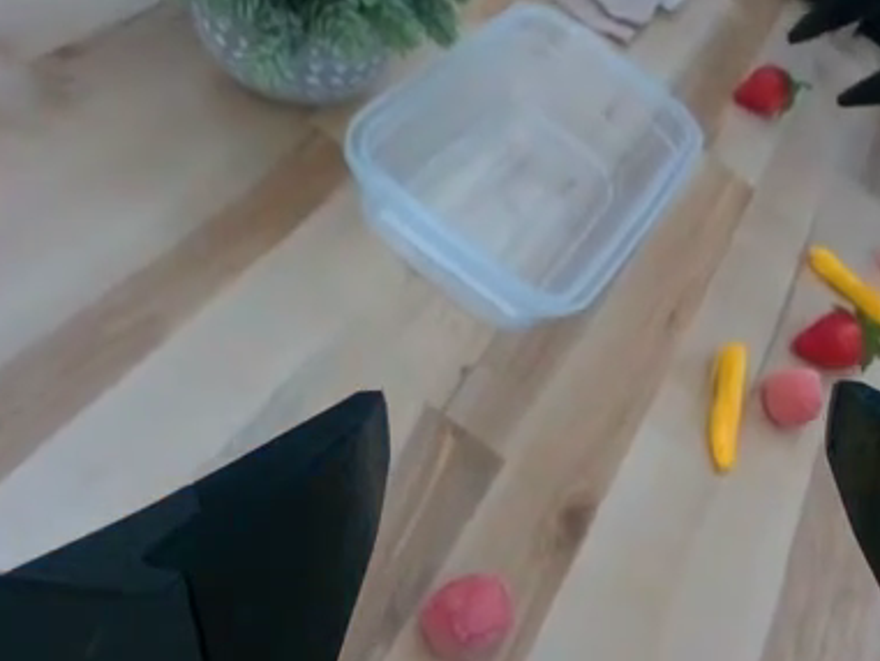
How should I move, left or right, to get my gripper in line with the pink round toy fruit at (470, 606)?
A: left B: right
A: left
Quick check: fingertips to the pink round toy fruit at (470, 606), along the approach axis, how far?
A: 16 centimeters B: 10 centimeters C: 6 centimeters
B: 10 centimeters
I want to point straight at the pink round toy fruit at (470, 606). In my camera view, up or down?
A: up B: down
B: down
